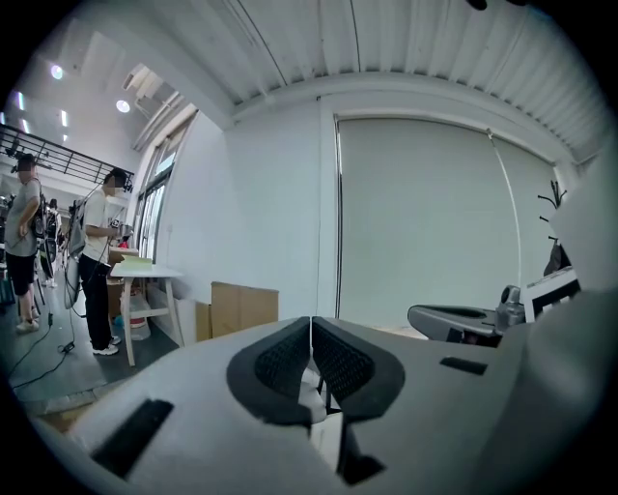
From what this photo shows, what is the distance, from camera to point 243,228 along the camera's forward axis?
41.76 inches

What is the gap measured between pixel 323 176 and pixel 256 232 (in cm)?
61.0

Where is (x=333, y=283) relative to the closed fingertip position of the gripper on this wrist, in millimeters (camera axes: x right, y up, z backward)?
(130, -167, -762)

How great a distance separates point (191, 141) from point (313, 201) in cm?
231.1

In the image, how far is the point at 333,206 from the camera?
86.6 centimetres

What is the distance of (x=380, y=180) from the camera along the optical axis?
3.309 ft

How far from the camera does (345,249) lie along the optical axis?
1.04 metres

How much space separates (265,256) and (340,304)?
2.103ft

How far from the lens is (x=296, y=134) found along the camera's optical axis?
3.331 feet

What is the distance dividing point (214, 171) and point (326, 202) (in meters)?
1.25

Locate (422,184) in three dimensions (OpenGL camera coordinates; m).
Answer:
(0.862, 0.493, -0.919)

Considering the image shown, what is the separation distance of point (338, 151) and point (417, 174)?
679 millimetres

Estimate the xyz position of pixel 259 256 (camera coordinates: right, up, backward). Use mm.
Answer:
(-368, -64, -1002)

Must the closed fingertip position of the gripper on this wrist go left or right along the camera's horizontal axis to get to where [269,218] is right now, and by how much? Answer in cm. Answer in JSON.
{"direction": "left", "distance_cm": 30.0}

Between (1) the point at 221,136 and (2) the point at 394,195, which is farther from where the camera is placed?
(1) the point at 221,136

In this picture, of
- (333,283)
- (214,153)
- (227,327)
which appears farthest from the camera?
(214,153)

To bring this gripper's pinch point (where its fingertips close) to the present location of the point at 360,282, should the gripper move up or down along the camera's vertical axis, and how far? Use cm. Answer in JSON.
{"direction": "down", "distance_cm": 19.7}

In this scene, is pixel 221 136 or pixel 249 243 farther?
pixel 221 136

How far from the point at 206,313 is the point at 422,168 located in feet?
7.23

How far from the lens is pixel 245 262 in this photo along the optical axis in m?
1.03

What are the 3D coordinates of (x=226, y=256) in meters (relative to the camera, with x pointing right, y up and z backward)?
(-0.687, -0.073, -1.089)

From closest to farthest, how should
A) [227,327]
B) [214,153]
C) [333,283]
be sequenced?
[333,283] < [227,327] < [214,153]

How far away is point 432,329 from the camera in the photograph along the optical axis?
104 mm

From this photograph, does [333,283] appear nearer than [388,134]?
Yes

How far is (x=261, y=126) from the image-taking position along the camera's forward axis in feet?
3.73

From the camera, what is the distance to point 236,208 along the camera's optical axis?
43.43 inches

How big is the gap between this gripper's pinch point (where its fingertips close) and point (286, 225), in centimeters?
89.5
